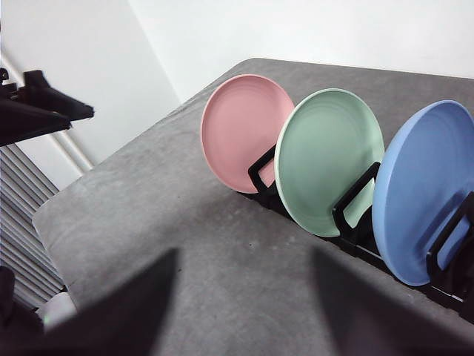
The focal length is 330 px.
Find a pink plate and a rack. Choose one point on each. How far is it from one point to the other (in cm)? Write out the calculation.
Pink plate: at (246, 130), depth ≈ 58.8 cm
Rack: at (365, 233), depth ≈ 45.7 cm
Difference across the image ≈ 22.7 cm
Depth difference = 58.8 − 45.7 = 13.1 cm
Distance = √(difference across the image² + depth difference²) = √(22.7² + 13.1²) = 26.2 cm
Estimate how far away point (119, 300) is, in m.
0.085
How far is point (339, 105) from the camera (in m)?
0.462
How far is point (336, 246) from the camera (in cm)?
47.5
